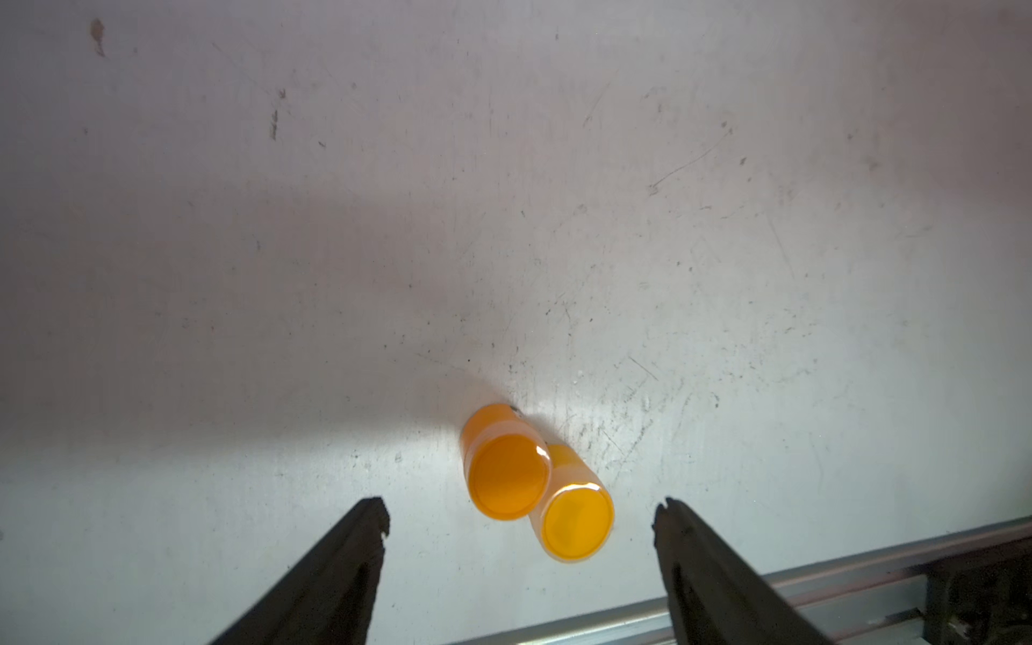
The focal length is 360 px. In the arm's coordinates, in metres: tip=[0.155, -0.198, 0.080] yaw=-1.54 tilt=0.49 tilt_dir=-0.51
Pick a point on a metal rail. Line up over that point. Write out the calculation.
Metal rail: at (838, 569)
Going straight down, the gripper lands at: (490, 456)
Gap right in the picture ≈ 0.225 m
Gap up in the picture ≈ -0.106 m
Picture right, in the arm's axes = (cos(yaw), sin(yaw)) = (cos(-1.54), sin(-1.54)) = (0.031, -1.000)
Picture up, in the arm's axes = (-sin(yaw), cos(yaw)) = (1.000, 0.031)
Move = gap right × picture right + gap up × picture up = 0.225 × (0.031, -1.000) + (-0.106) × (1.000, 0.031) = (-0.099, -0.228) m
New position = tip + move = (0.155, -0.198) + (-0.099, -0.228) = (0.056, -0.426) m
Length of the move = √((-0.099)² + (-0.228)²) = 0.249 m
Lined up to begin with (within 0.02 m)? 0.249 ≥ 0.02, so no
